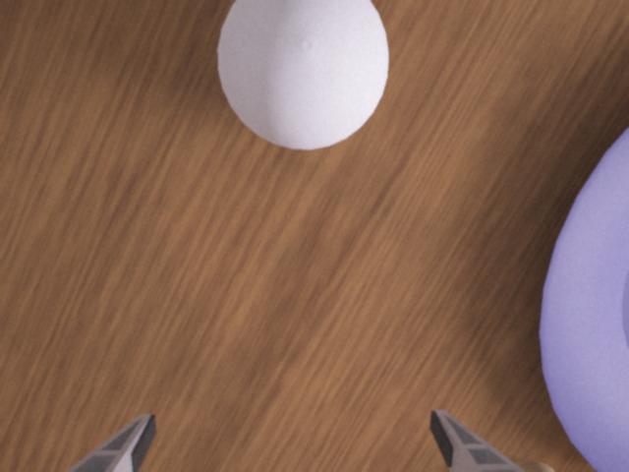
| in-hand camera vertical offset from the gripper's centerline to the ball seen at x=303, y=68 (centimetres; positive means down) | -10.1 |
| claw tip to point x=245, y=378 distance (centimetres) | 7.7 |
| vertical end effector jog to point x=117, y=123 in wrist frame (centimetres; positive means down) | -8.8 |
